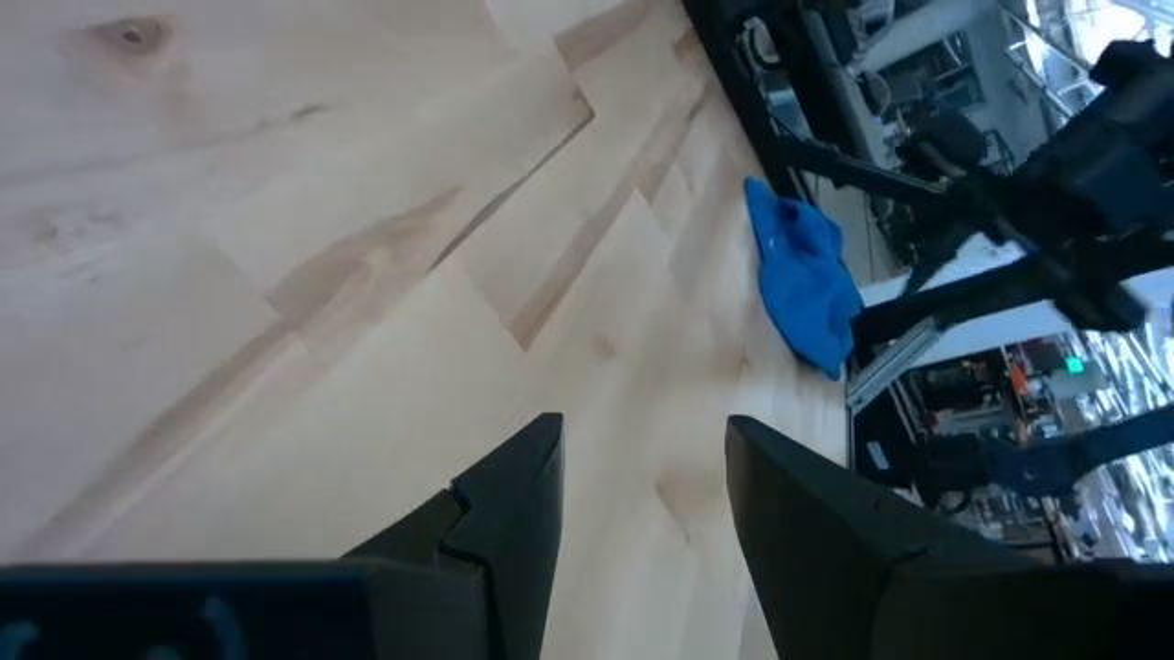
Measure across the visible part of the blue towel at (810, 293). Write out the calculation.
Actual size ≈ 16.4 cm
Edge pixels: (782, 199), (835, 378)
Size in pixels = sqrt((835 - 782)^2 + (378 - 199)^2) = 187 px
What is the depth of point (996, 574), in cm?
4.4
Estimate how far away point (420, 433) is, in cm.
16.4
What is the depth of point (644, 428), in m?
0.26
